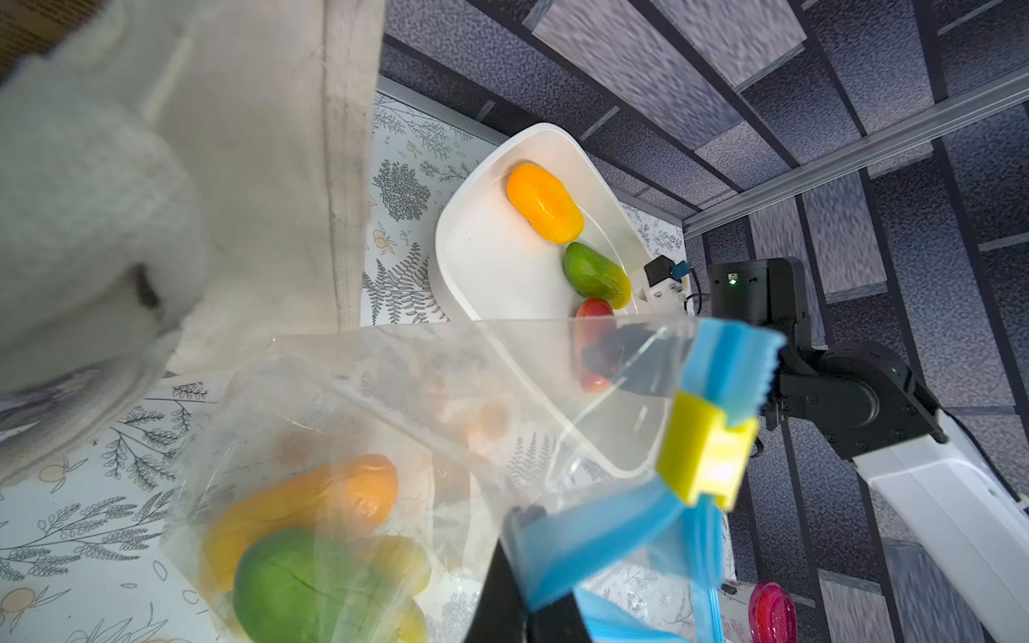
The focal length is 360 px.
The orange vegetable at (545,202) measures 2.3 inches across.
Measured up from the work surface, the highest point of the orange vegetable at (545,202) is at 2.3 inches.
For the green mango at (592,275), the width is 2.2 inches.
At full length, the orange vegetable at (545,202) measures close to 4.4 inches.
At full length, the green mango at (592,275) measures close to 4.4 inches.
